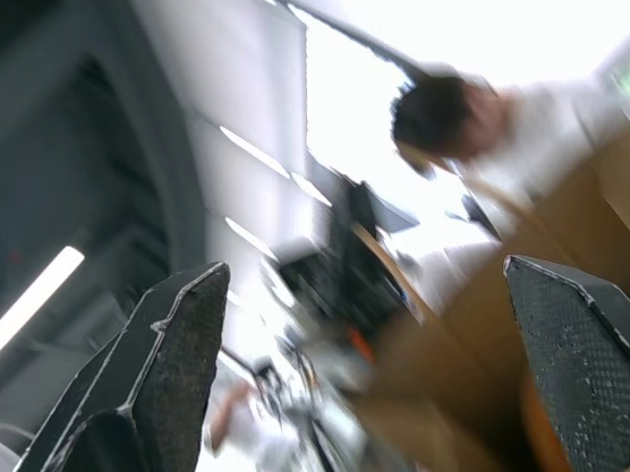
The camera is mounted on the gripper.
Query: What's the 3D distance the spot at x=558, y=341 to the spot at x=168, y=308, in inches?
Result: 2.8
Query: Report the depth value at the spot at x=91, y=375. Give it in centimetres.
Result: 6.7
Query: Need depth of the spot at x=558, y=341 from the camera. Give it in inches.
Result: 3.2
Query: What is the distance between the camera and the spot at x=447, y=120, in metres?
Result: 0.876
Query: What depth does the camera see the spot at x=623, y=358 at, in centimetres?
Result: 6.7
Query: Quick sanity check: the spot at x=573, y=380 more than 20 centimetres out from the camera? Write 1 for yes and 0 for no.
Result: 0
